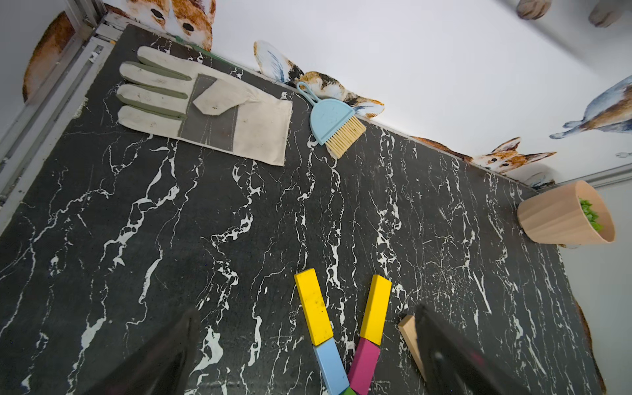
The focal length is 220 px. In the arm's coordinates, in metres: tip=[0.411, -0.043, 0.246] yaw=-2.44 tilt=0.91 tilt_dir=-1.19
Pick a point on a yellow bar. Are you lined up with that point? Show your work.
Yellow bar: at (312, 302)
Going straight down, the gripper lands at: (242, 297)
Offset right in the picture ≈ 0.094 m
Offset up in the picture ≈ -0.008 m
Picture right, in the arm's axes = (cos(yaw), sin(yaw)) = (cos(-2.44), sin(-2.44)) = (-0.764, -0.645)
Picture up, in the arm's axes = (-sin(yaw), cos(yaw)) = (0.645, -0.764)
Move = offset right × picture right + offset up × picture up = 0.094 × (-0.764, -0.645) + (-0.008) × (0.645, -0.764) = (-0.077, -0.055) m
New position = tip + move = (0.411, -0.043) + (-0.077, -0.055) = (0.334, -0.098) m
Distance to move = √((-0.077)² + (-0.055)²) = 0.095 m
Lined up (within 0.02 m)? 0.095 ≥ 0.02, so no
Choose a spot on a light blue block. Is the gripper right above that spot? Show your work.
Light blue block: at (332, 369)
Going straight down, the gripper lands at: (242, 297)
Offset right in the picture ≈ 0.121 m
Offset up in the picture ≈ -0.084 m
Picture right, in the arm's axes = (cos(yaw), sin(yaw)) = (cos(-2.44), sin(-2.44)) = (-0.764, -0.645)
Picture up, in the arm's axes = (-sin(yaw), cos(yaw)) = (0.645, -0.764)
Move = offset right × picture right + offset up × picture up = 0.121 × (-0.764, -0.645) + (-0.084) × (0.645, -0.764) = (-0.147, -0.014) m
New position = tip + move = (0.411, -0.043) + (-0.147, -0.014) = (0.264, -0.057) m
Distance to move = √((-0.147)² + (-0.014)²) = 0.148 m
Lined up (within 0.02 m)? 0.148 ≥ 0.02, so no
